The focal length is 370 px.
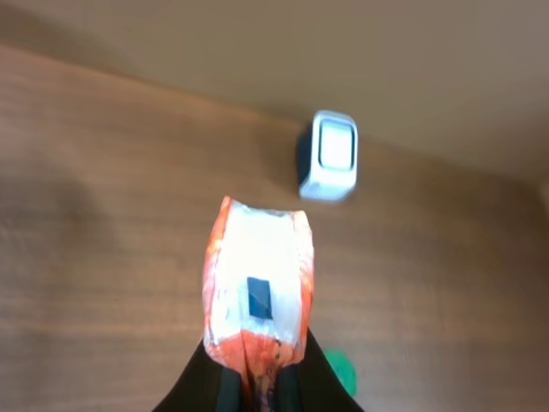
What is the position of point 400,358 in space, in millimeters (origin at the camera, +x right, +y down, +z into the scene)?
(202, 245, 600)

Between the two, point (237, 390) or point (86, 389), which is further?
point (86, 389)

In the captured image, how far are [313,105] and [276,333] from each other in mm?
628

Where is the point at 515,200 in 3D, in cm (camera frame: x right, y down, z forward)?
(59.5, -1.3, 93.7)

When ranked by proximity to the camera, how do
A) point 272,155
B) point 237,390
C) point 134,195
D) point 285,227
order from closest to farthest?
1. point 237,390
2. point 285,227
3. point 134,195
4. point 272,155

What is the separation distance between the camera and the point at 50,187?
18.11 inches

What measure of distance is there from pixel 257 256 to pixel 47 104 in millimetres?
539

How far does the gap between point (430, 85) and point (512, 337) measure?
51.5 centimetres

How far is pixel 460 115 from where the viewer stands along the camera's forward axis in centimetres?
71.3

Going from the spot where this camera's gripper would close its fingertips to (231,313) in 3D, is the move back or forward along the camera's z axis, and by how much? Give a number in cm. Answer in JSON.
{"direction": "back", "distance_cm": 1.7}

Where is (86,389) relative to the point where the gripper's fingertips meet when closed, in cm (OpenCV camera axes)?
(-20.2, 16.8, 30.2)

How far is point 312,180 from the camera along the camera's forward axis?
590 millimetres

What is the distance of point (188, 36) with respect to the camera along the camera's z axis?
1.670ft

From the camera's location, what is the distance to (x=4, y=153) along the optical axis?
450 millimetres

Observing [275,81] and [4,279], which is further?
[275,81]

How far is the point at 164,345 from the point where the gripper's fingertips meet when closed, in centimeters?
40.2

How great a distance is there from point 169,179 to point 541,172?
3.030 feet

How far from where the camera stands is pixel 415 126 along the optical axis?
74.4cm

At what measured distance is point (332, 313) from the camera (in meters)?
0.576

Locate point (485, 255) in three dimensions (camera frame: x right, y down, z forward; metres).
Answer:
(0.445, 0.105, 0.799)

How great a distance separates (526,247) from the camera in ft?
2.885

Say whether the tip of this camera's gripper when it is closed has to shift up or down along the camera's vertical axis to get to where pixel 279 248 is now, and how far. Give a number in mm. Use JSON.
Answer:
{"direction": "up", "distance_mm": 24}

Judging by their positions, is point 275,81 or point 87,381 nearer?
point 87,381

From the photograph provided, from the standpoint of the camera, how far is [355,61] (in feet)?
1.869

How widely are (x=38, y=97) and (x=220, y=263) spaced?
1.782 feet

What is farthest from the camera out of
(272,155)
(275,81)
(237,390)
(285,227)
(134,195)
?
(272,155)
